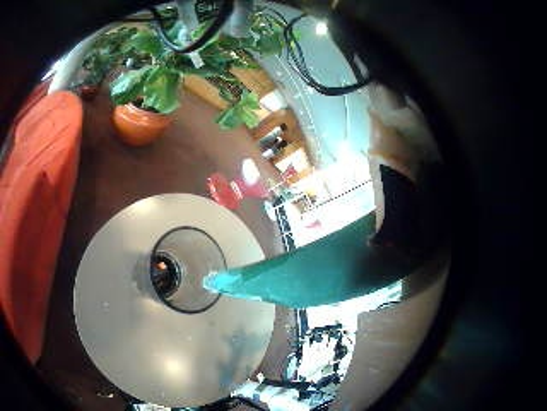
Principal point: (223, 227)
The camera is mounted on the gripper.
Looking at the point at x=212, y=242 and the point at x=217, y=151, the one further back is the point at x=217, y=151.
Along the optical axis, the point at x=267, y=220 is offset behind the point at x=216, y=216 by 2.3 meters.
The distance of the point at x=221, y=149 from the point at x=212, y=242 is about 3.1 meters.
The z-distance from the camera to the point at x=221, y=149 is 2.7 meters.
